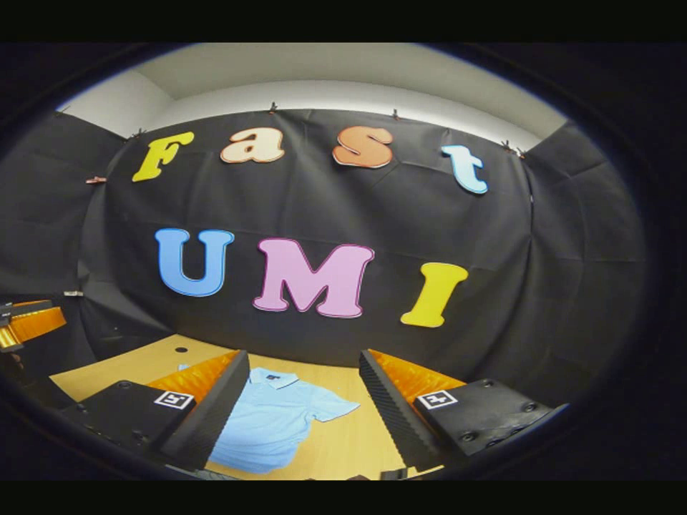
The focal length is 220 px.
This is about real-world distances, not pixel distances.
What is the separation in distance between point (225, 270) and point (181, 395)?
72.6 centimetres

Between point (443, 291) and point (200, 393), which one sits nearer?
point (200, 393)

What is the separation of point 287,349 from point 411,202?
76.8 centimetres

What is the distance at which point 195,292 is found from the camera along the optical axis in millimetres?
690

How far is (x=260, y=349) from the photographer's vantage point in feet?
2.47

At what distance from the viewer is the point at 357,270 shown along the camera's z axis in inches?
28.16

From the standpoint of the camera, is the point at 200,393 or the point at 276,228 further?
the point at 276,228

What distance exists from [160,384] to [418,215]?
766 millimetres

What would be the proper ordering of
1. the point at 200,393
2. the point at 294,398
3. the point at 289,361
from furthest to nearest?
the point at 289,361, the point at 294,398, the point at 200,393

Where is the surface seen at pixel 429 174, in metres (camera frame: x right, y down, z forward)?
(0.327, -0.341, 0.676)

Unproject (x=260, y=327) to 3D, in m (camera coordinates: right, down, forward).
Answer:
(-0.304, 0.297, 0.733)

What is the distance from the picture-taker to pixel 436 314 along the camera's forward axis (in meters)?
0.77

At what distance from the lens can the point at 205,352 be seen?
698mm

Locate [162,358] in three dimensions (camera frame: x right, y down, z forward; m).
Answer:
(-0.692, 0.446, 0.516)

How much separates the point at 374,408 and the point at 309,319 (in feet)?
1.52

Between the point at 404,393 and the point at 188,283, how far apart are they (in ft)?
2.87

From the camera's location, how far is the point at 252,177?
0.64 meters

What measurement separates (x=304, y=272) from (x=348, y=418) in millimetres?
587

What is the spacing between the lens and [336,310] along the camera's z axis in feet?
2.41

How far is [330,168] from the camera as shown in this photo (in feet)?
2.17

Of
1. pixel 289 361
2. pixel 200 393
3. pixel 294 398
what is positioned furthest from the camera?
pixel 289 361

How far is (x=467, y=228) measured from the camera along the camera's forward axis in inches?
28.04

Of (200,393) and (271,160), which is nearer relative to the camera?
(200,393)
